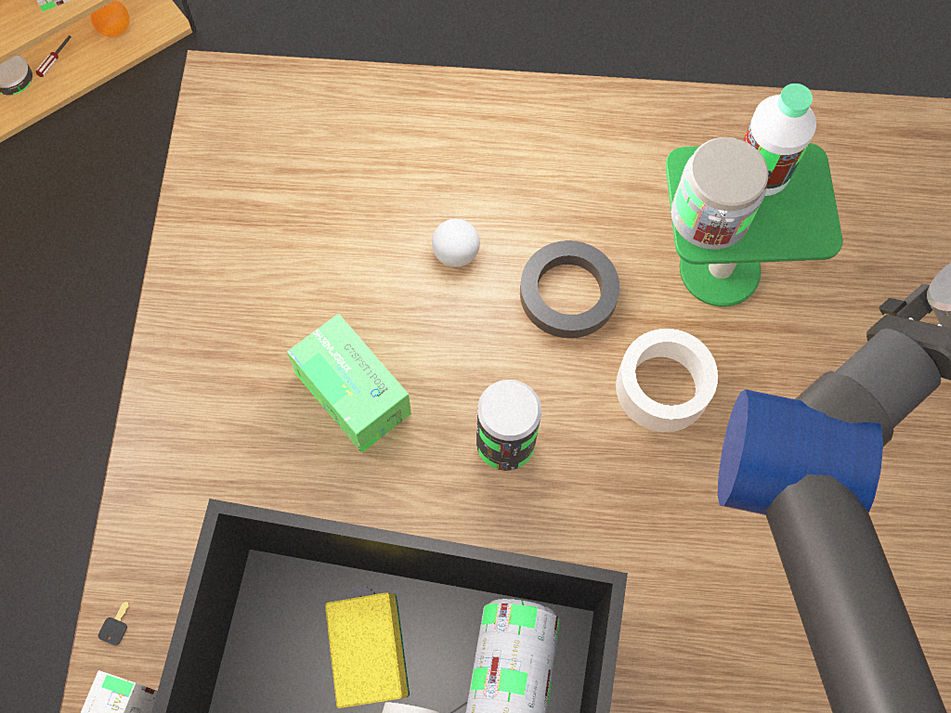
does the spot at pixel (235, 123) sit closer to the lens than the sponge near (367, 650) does nope
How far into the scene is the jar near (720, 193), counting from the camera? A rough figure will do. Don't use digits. one hundred nine centimetres
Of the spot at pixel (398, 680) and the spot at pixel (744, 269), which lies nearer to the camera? the spot at pixel (398, 680)
